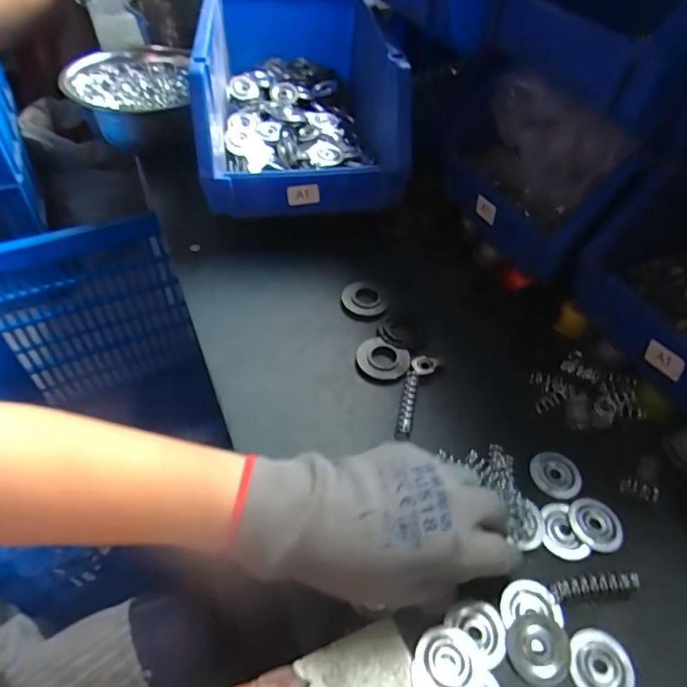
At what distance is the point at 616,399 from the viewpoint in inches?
14.91

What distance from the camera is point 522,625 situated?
283 millimetres

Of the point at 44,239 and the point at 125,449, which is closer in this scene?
the point at 125,449

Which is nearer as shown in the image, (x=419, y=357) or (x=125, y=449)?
(x=125, y=449)

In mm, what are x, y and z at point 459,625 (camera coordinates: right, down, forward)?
(66, 161, 283)

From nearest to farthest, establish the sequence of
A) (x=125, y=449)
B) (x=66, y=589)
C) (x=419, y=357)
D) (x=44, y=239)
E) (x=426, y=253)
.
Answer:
(x=125, y=449) < (x=419, y=357) < (x=426, y=253) < (x=66, y=589) < (x=44, y=239)

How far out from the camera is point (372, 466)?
0.268 metres

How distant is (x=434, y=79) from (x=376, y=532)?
1.996 ft

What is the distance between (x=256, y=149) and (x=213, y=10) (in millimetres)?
138

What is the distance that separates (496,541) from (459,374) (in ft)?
0.524

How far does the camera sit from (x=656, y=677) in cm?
27.3

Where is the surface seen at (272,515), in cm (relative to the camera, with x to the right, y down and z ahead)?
(-3.4, 8.4, 24.1)

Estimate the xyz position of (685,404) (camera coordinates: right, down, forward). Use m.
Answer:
(0.255, 0.045, 0.369)

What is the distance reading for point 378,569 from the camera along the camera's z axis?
0.240m

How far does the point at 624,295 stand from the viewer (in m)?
0.404

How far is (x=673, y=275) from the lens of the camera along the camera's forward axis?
1.388 feet

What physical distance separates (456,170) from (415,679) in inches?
17.10

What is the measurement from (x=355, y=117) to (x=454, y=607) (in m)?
0.561

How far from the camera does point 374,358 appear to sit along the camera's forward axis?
0.406m

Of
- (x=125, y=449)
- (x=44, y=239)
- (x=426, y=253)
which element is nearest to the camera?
(x=125, y=449)

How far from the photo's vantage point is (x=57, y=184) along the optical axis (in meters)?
1.359

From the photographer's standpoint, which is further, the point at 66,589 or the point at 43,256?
the point at 43,256

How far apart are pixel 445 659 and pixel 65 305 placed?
84.9 centimetres
